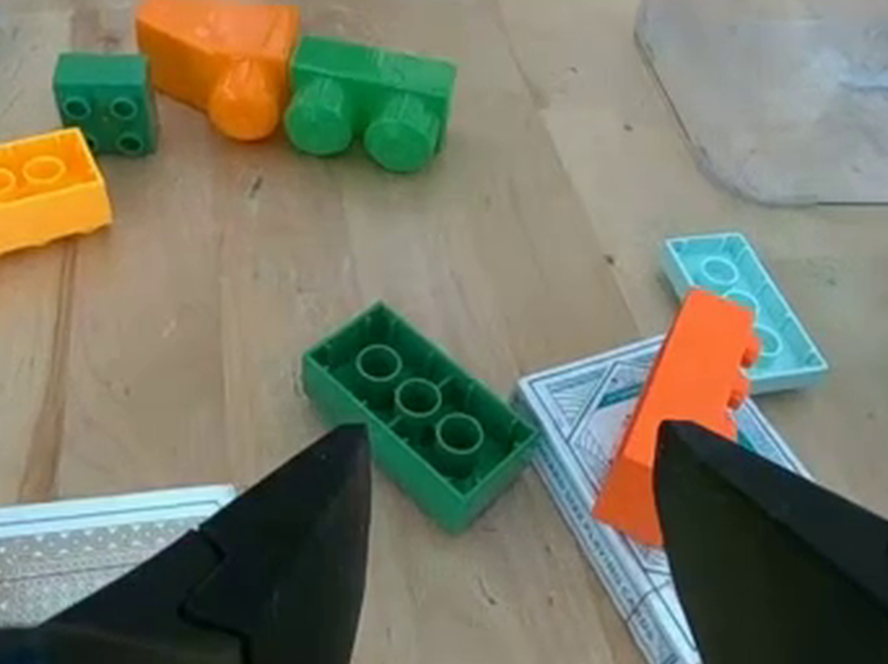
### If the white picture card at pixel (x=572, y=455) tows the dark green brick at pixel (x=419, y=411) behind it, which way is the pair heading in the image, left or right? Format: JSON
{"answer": "right"}

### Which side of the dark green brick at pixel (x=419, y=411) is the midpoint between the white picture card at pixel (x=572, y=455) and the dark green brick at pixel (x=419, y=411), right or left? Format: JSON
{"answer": "right"}

